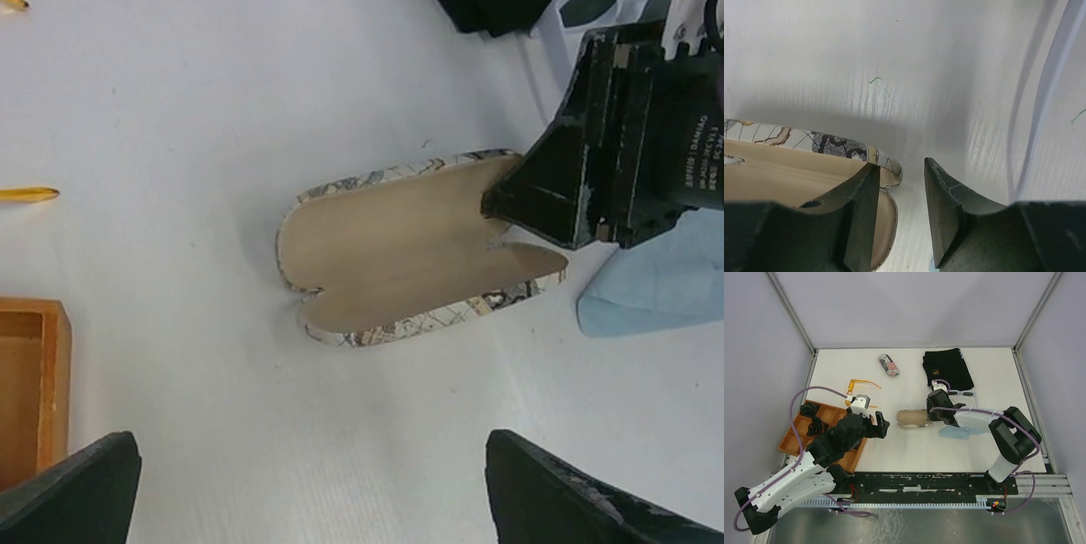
Give the lateral move that would center the gripper on the wooden compartment tray at pixel <56, 382>.
Answer:
left: 11.0 centimetres
Left or right of the claw is the light blue cloth at pixel <654, 288>?
Answer:
right
Teleop check — nudging the hand 18 centimetres forward, would it still be short of the wooden compartment tray at pixel <56, 382>? (Y/N)
Answer:
N
